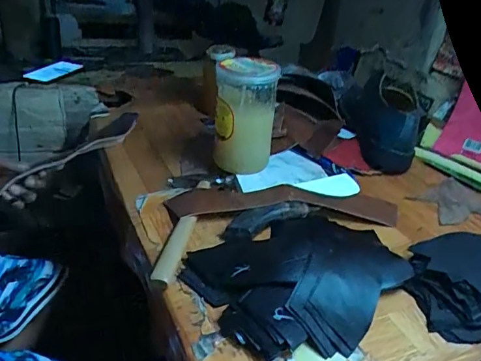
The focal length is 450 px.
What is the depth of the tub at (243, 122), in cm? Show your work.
Endpoints: (248, 57), (245, 174)
Actual size ≈ 18.7 cm
Size in pixels = √((248 - 245)² + (174 - 57)²) = 117 px
Distance from the camera = focal length · actual size / size in pixels = 450 · 18.7 / 117 = 71.9 cm
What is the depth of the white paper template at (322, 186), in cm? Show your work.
Endpoints: (292, 185), (360, 190)
Actual size ≈ 10.6 cm
Size in pixels = √((360 - 292)² + (190 - 185)²) = 68 px
Distance from the camera = focal length · actual size / size in pixels = 450 · 10.6 / 68 = 70.1 cm
